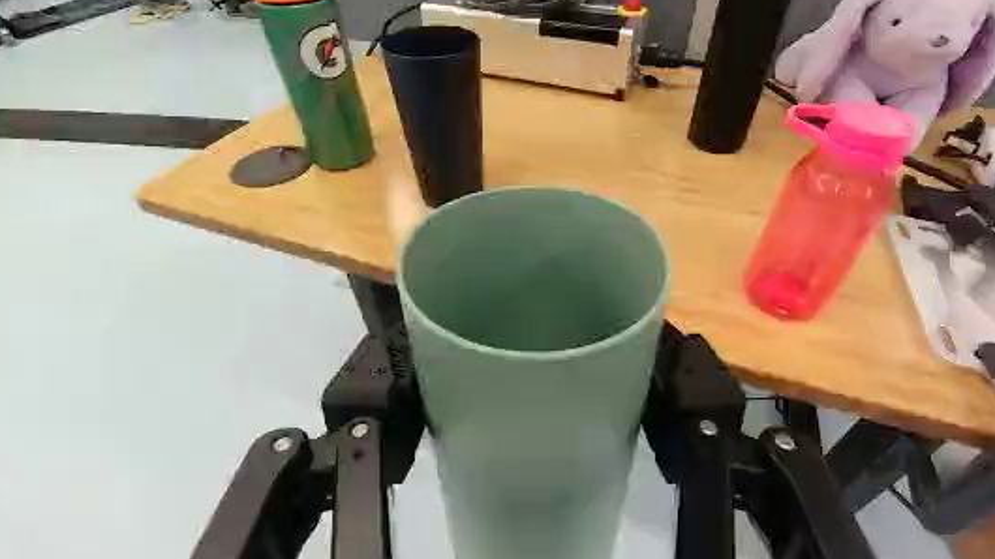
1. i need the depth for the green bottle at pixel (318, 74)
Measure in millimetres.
437 millimetres
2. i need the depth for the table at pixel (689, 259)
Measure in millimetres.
414 millimetres
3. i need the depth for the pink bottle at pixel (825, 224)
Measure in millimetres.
305 millimetres
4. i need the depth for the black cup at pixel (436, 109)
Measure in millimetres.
384 millimetres
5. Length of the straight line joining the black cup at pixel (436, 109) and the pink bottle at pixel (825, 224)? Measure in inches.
12.2 inches
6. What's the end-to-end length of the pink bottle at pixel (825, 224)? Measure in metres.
0.168 metres
